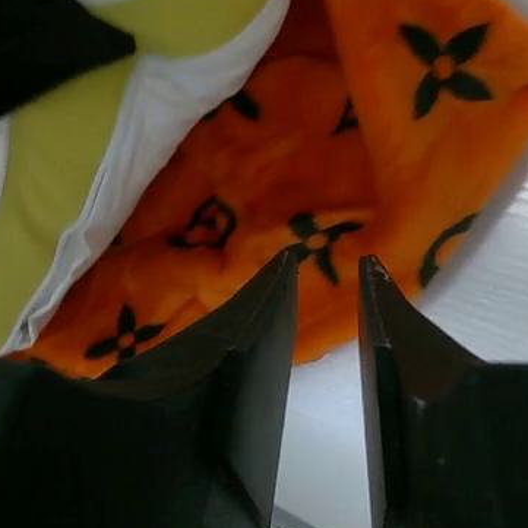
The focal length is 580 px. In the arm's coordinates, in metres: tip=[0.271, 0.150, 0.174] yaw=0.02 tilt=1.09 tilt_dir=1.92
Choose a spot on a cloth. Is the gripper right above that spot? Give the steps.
Cloth: pixel (401, 89)
Going straight down, the gripper lands at: (504, 264)
Offset right in the image ~ -0.026 m
Offset up in the image ~ 0.077 m
Image right, in the arm's axes = (cos(yaw), sin(yaw)) = (cos(0.02), sin(0.02)) = (1.000, 0.020)
Image up, in the arm's axes = (-sin(yaw), cos(yaw)) = (-0.020, 1.000)
Move = offset right * image right + offset up * image up = -0.026 * (1.000, 0.020) + 0.077 * (-0.020, 1.000) = (-0.028, 0.076) m
Target = tip + move = (0.271, 0.150) + (-0.028, 0.076) = (0.243, 0.226) m
Distance to move = sqrt((-0.028)**2 + 0.076**2) = 0.081 m
Lined up (within 0.02 m)? 0.081 >= 0.02, so no
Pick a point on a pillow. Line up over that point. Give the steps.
Pillow: pixel (15, 204)
Going straight down, the gripper lands at: (504, 264)
Offset right in the image ~ -0.172 m
Offset up in the image ~ 0.025 m
Image right, in the arm's axes = (cos(yaw), sin(yaw)) = (cos(0.02), sin(0.02)) = (1.000, 0.020)
Image up, in the arm's axes = (-sin(yaw), cos(yaw)) = (-0.020, 1.000)
Move = offset right * image right + offset up * image up = -0.172 * (1.000, 0.020) + 0.025 * (-0.020, 1.000) = (-0.172, 0.022) m
Target = tip + move = (0.271, 0.150) + (-0.172, 0.022) = (0.099, 0.172) m
Distance to move = sqrt((-0.172)**2 + 0.022**2) = 0.173 m
Lined up before the move (within 0.02 m)? 0.173 >= 0.02, so no
